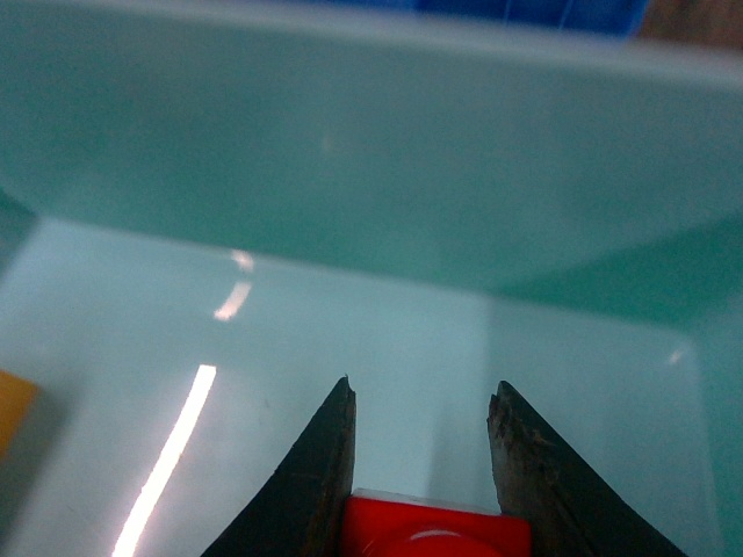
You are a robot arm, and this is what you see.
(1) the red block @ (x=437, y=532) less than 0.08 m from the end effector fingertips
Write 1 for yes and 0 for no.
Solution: 1
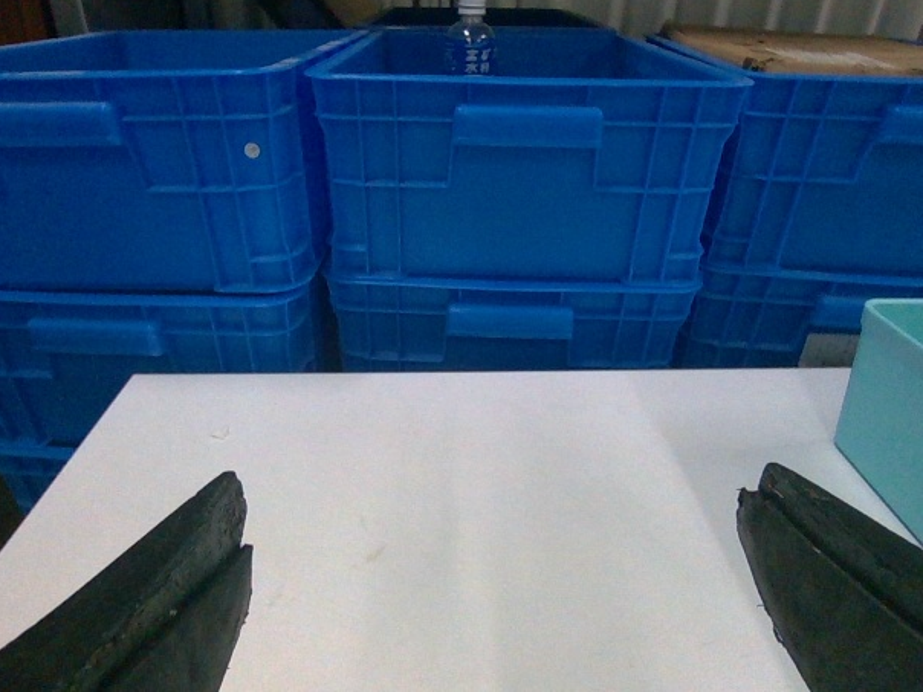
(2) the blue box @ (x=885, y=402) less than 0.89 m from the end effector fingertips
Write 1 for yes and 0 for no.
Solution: 1
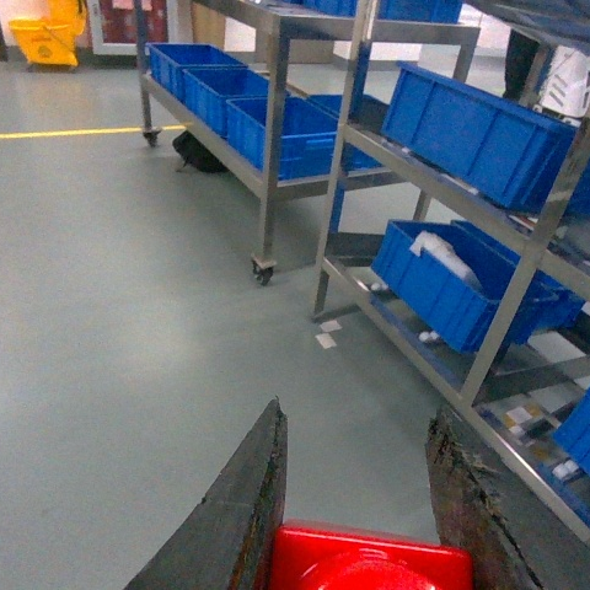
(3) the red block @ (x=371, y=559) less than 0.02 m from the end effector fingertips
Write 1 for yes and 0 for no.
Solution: 0
